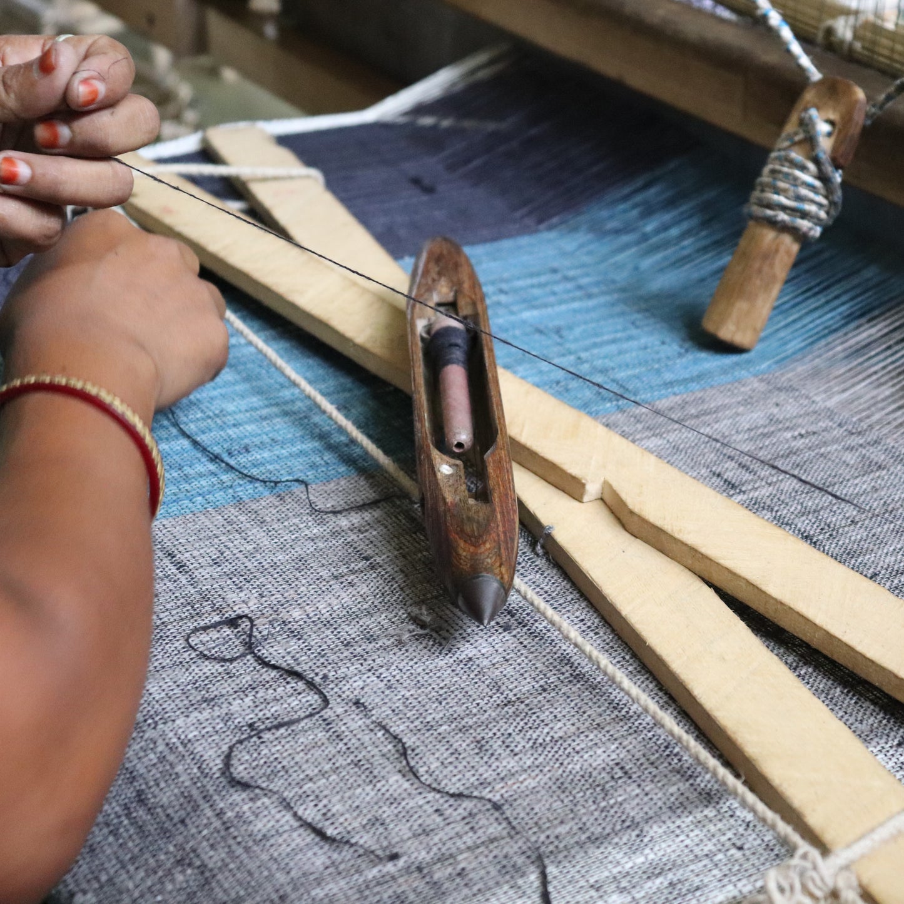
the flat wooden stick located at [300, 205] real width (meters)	0.032
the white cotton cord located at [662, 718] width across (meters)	0.005
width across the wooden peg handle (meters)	0.025
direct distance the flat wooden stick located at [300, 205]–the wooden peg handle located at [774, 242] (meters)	0.251
